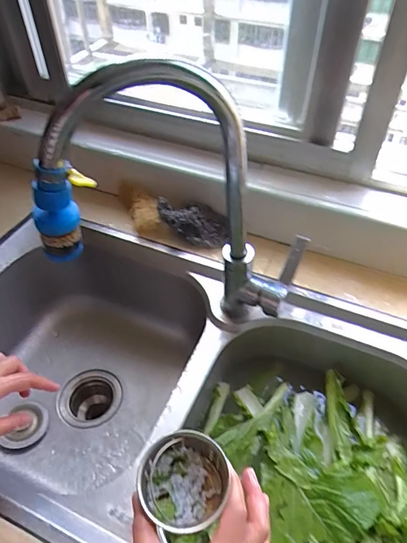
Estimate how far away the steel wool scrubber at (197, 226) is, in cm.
70.4
